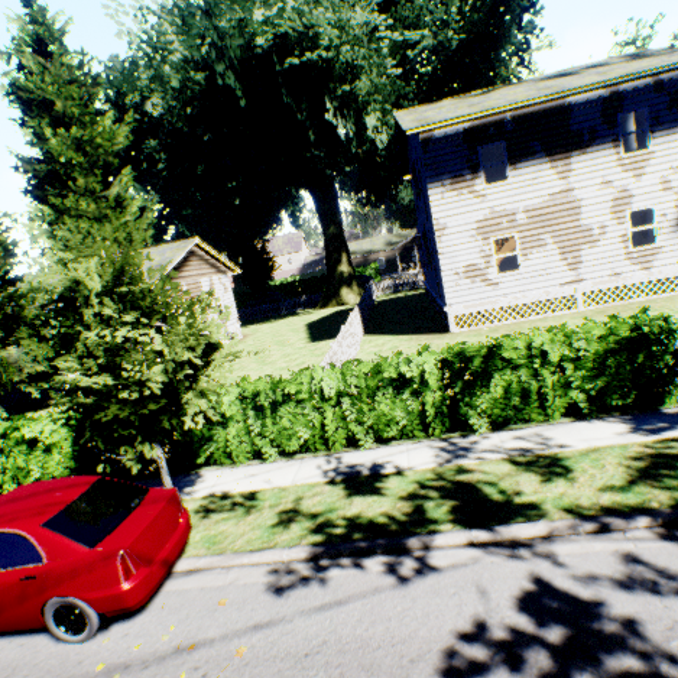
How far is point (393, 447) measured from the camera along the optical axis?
9510 mm

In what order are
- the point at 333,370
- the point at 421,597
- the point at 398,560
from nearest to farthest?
1. the point at 421,597
2. the point at 398,560
3. the point at 333,370

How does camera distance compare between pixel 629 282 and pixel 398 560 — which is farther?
pixel 629 282

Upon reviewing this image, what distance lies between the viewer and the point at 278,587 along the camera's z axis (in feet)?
20.2

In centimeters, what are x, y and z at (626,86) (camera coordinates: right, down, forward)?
(1042, -916, 1700)

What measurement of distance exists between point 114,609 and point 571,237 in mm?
18718

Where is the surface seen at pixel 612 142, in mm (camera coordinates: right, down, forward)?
(10141, -7293, 17408)

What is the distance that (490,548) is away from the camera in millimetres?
6127

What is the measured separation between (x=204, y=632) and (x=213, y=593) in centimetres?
70

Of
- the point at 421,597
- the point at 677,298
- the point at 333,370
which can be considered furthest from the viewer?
the point at 677,298

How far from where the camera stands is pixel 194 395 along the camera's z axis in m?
7.54

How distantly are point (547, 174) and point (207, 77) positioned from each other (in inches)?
902

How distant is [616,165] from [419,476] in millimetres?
15765

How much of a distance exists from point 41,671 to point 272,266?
134 feet

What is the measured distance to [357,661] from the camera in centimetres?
481

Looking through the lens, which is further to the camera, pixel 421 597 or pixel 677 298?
pixel 677 298

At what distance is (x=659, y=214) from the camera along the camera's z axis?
1771 centimetres

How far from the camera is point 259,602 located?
5965 mm

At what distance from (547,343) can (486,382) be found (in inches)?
53.2

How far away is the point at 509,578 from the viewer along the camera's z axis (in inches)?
218

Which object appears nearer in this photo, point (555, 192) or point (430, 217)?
point (555, 192)

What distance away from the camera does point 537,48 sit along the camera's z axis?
133 feet

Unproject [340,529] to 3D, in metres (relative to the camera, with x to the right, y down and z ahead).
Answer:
(0.02, 2.90, 7.00)
